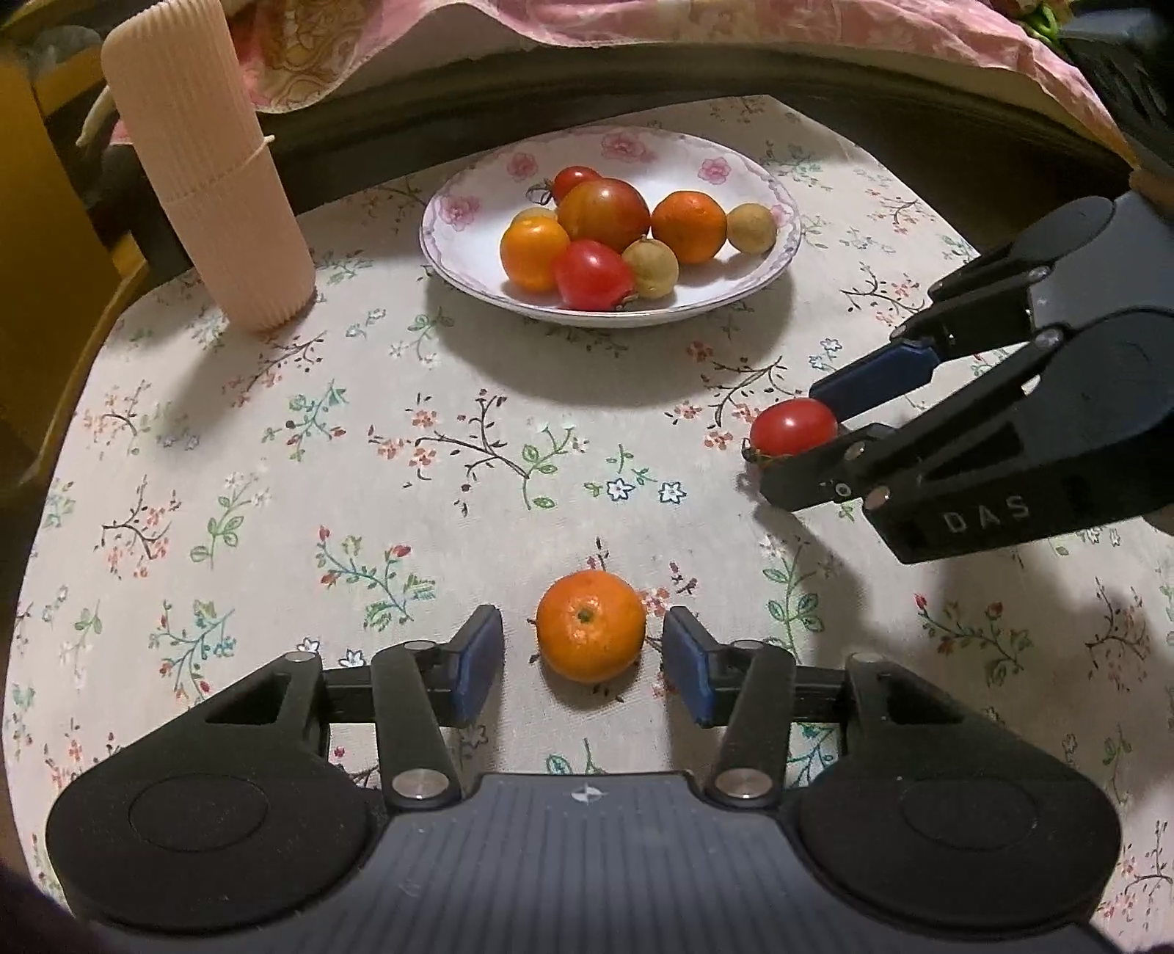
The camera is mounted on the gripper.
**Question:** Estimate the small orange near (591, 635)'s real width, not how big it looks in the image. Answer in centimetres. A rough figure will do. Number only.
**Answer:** 3

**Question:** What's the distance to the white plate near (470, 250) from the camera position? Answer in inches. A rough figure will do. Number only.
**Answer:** 10

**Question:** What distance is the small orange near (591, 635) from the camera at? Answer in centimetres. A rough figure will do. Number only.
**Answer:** 14

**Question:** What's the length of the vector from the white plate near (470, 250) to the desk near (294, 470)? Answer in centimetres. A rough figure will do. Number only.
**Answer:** 13

